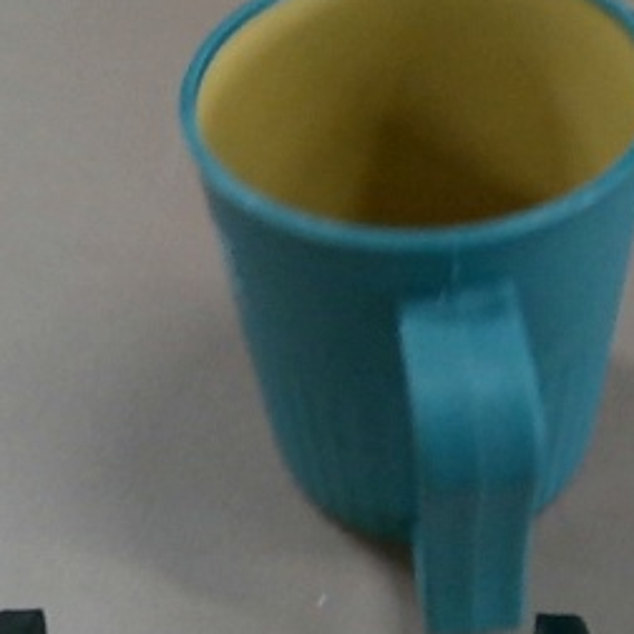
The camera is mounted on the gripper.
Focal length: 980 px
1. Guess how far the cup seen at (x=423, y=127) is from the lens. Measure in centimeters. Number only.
21.0
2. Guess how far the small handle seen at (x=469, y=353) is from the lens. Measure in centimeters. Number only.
13.7
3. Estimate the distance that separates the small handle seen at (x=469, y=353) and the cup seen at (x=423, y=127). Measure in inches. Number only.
3.4
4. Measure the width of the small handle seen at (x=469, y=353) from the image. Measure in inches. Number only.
0.7
